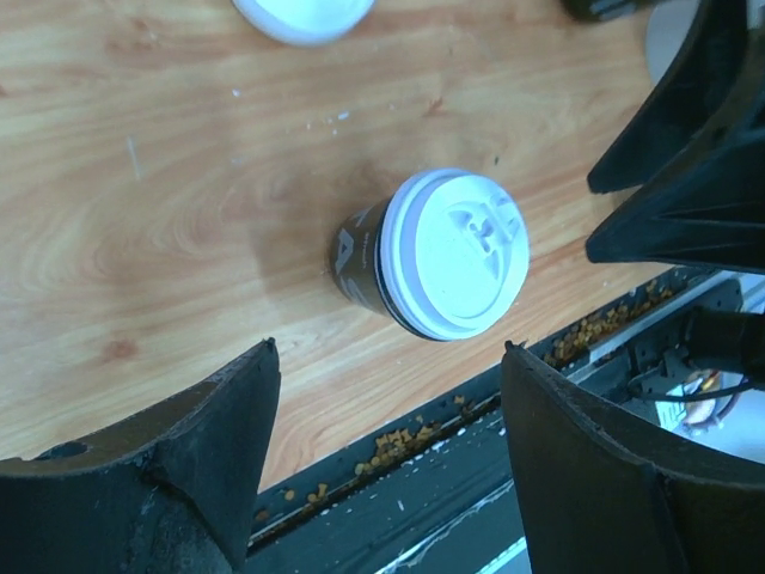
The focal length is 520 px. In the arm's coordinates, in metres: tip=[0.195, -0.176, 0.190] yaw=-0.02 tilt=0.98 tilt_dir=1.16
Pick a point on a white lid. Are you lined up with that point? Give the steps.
White lid: at (453, 230)
Going straight down, the gripper lands at: (237, 315)
Error right in the image ~ 0.082 m
Error up in the image ~ 0.048 m
Image right, in the arm's axes = (cos(yaw), sin(yaw)) = (cos(-0.02), sin(-0.02)) = (1.000, -0.020)
Image up, in the arm's axes = (-sin(yaw), cos(yaw)) = (0.020, 1.000)
Move = error right * image right + error up * image up = 0.082 * (1.000, -0.020) + 0.048 * (0.020, 1.000) = (0.083, 0.046) m
New position = tip + move = (0.195, -0.176) + (0.083, 0.046) = (0.278, -0.130) m
Length of the move = sqrt(0.083**2 + 0.046**2) = 0.095 m
Lined up (within 0.02 m)? 0.095 >= 0.02, so no
